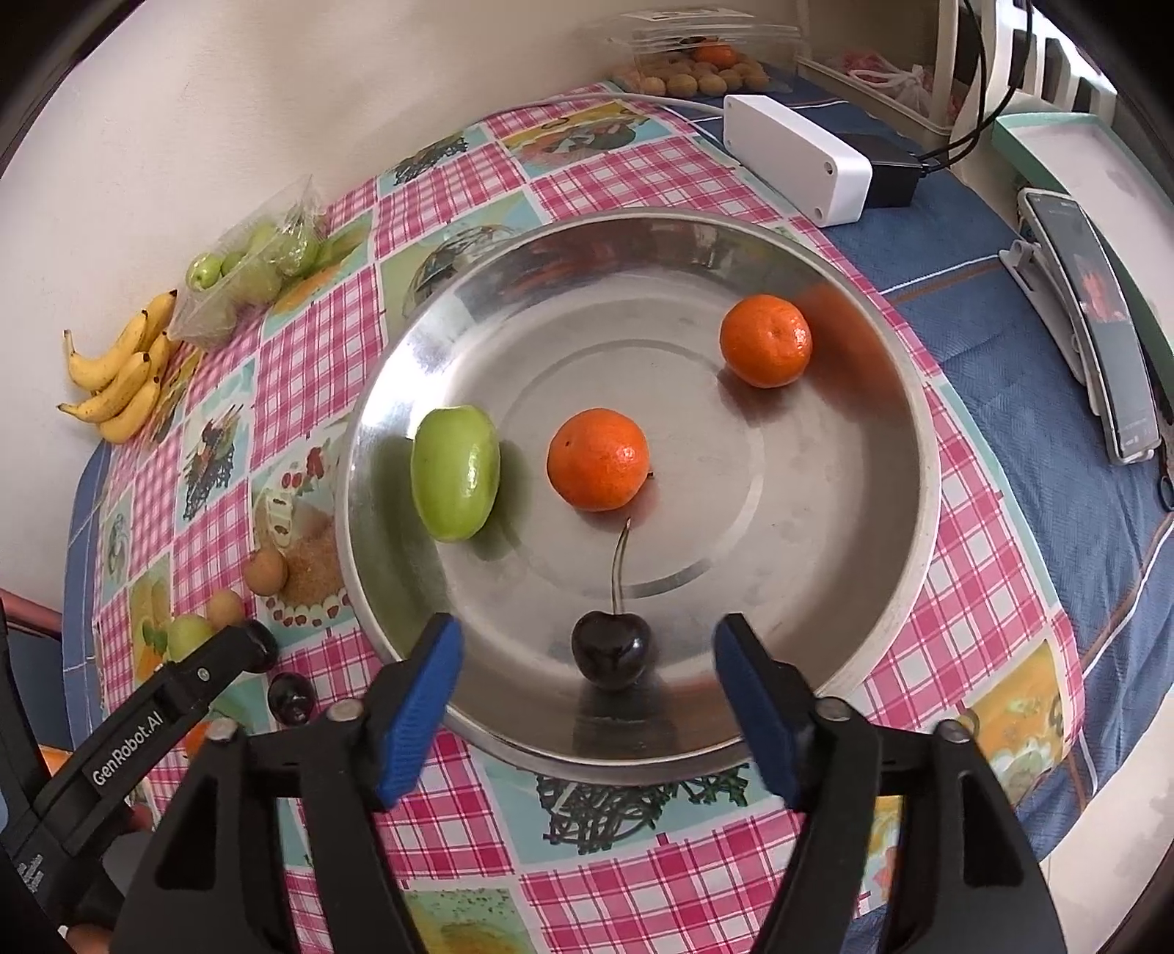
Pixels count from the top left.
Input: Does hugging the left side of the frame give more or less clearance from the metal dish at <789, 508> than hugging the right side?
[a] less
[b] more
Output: b
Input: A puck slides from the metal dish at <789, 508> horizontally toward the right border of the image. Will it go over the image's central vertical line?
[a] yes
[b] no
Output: b
